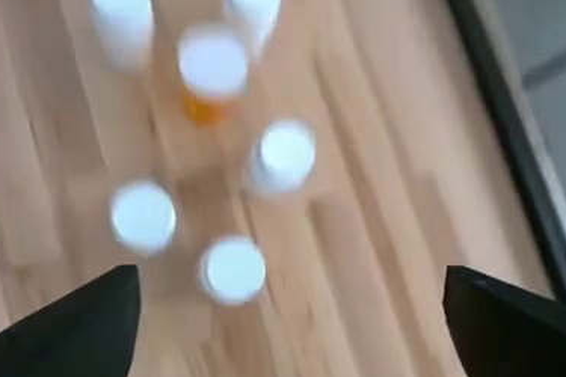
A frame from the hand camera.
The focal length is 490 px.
From the fingertips, how would one move along the gripper's axes to arrive at the white-capped bottle at (121, 11)? That's 4 inches left, 2 inches up and 9 inches forward.
